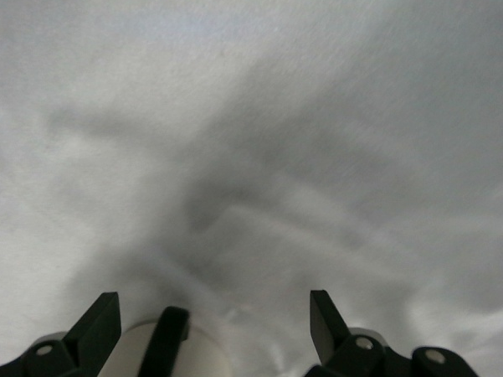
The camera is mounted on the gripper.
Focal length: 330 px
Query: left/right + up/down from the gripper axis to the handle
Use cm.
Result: Slide 3.7 cm left and 4.9 cm down.
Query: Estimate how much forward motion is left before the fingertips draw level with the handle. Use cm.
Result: About 3.7 cm, forward only.
